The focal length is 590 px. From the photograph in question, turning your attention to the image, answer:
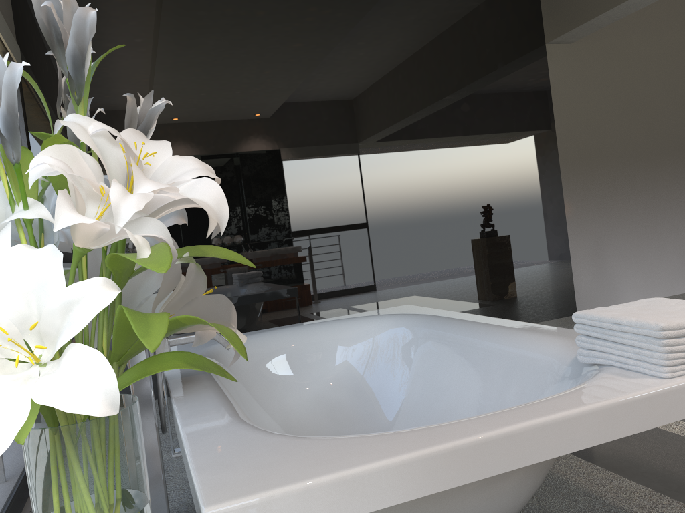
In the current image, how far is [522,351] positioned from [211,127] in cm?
282

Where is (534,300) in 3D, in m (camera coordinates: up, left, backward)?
(-0.42, -1.60, -4.92)

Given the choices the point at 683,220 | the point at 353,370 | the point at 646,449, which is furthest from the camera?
the point at 683,220

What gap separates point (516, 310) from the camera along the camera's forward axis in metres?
4.86

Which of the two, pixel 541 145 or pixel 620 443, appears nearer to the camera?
pixel 620 443

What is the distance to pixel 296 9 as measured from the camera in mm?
4286

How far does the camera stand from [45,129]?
12.2ft

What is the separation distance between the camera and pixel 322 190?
4.33m

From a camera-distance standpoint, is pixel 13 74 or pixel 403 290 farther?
pixel 403 290

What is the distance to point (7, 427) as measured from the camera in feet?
1.77

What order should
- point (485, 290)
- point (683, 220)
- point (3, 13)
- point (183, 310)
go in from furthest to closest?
1. point (683, 220)
2. point (485, 290)
3. point (3, 13)
4. point (183, 310)

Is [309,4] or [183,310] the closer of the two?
[183,310]

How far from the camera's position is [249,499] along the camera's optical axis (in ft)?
3.26

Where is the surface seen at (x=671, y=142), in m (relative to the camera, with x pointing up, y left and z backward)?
(0.99, -3.02, -5.45)

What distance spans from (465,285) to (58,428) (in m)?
4.23

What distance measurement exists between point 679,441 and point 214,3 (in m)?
3.74

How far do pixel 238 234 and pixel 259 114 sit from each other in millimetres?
858

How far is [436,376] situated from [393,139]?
2.46 metres

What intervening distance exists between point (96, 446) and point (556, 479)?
1.76 m

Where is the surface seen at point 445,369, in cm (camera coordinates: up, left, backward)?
(-49, -42, -244)

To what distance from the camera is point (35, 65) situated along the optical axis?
3.71 m

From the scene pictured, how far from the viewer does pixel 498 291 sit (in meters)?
4.81

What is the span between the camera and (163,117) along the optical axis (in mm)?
3963
